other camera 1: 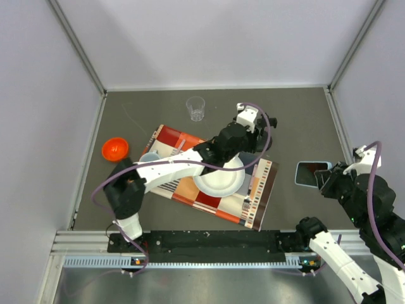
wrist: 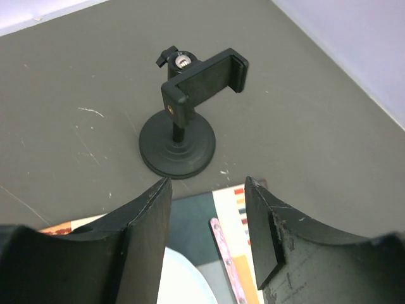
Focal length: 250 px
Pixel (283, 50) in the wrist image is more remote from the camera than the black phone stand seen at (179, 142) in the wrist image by 12.4cm.
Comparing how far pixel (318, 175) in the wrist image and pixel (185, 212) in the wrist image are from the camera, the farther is pixel (318, 175) in the wrist image.
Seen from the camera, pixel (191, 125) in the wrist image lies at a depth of 36.8cm.
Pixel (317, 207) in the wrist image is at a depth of 36.6cm.
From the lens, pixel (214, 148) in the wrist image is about 37.2cm away.
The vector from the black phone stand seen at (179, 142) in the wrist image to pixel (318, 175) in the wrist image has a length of 22.3cm.
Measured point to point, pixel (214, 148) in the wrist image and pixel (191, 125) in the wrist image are 4.7cm apart.
